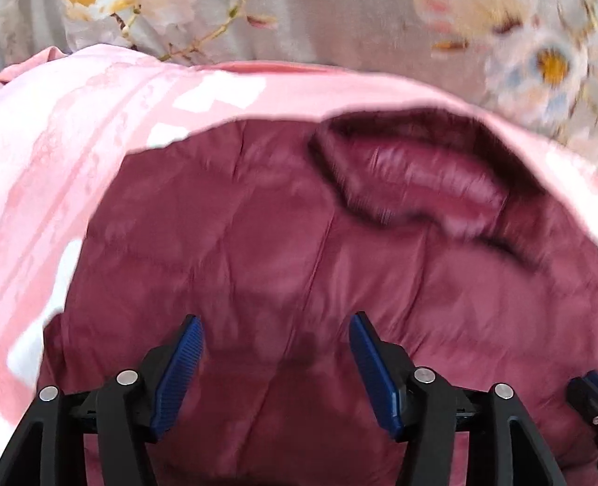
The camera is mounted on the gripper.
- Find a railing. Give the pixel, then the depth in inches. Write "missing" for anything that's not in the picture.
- missing
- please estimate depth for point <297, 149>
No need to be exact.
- 9 inches
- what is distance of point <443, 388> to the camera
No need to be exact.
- 3 inches
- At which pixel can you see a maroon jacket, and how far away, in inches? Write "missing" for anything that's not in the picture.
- <299, 260>, 7 inches
